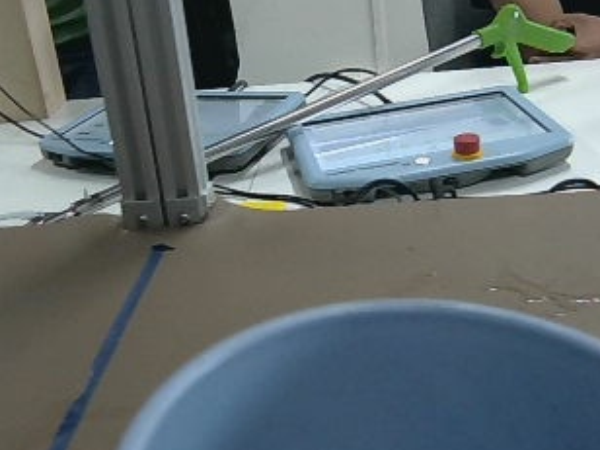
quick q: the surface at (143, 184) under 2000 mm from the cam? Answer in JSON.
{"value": true}

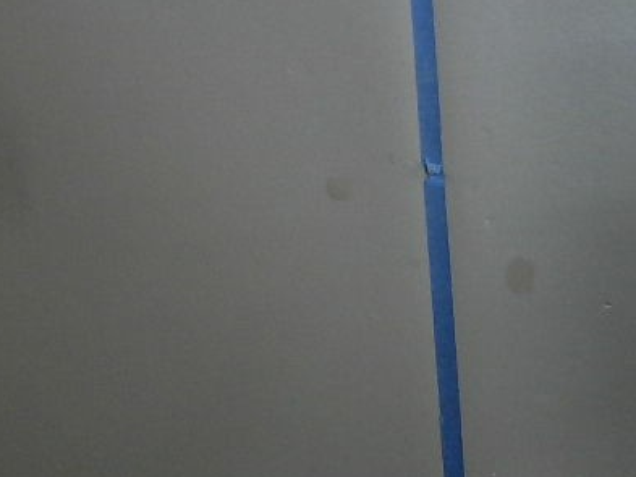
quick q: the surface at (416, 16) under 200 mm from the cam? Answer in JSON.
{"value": false}

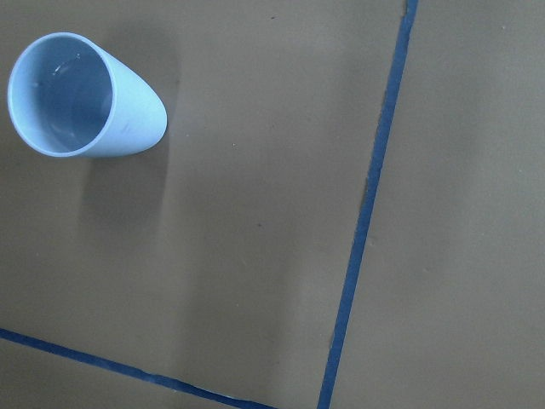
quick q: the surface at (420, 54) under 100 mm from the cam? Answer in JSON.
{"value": false}

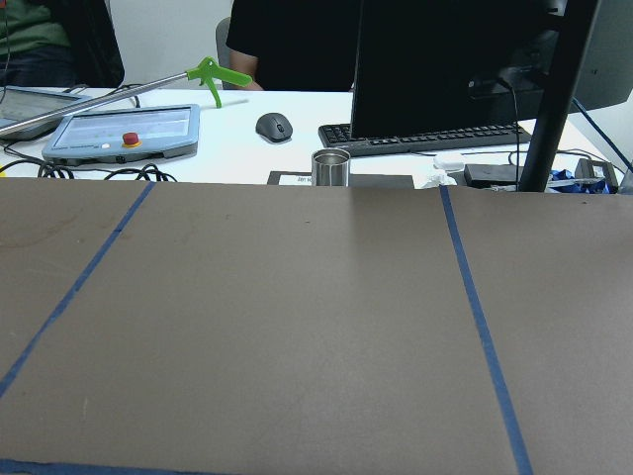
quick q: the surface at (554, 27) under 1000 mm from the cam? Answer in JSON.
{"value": true}

